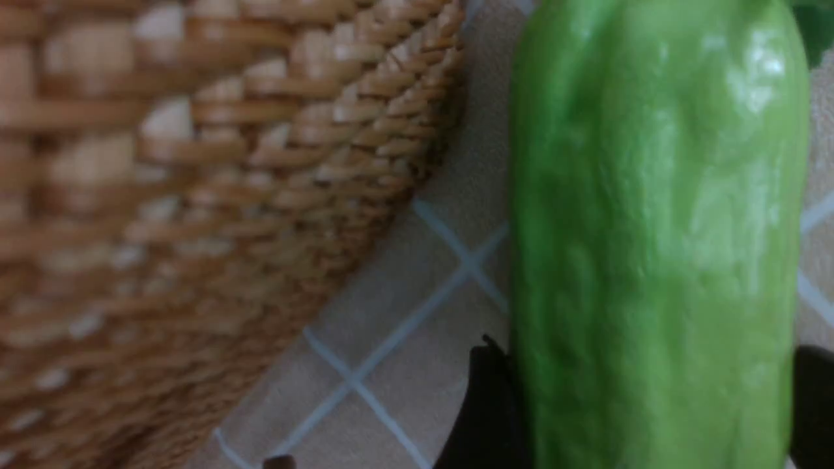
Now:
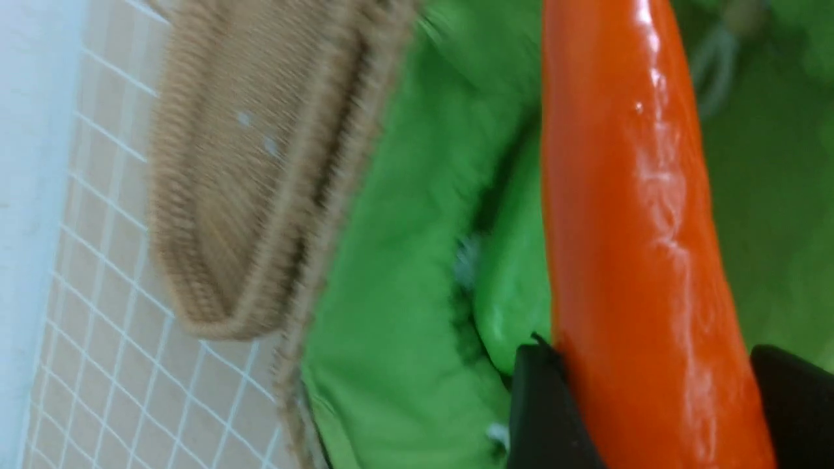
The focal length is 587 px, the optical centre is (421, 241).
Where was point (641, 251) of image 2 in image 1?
moved
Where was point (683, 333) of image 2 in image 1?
moved
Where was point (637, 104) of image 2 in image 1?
moved
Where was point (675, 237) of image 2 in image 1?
moved
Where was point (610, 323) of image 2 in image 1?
moved
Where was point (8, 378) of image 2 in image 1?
out of view
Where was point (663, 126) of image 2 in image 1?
moved
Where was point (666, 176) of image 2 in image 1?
moved
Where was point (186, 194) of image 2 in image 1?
out of view
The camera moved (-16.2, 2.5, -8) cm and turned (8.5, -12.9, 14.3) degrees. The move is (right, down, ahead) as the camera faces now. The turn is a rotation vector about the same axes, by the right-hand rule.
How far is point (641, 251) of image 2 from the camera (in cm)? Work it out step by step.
Same point in image 1: it moved, so can't triangulate
Depth by eye ≈ 8.7 cm
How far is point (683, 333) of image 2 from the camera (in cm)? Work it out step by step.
Same point in image 1: it moved, so can't triangulate
Depth by eye ≈ 8.5 cm
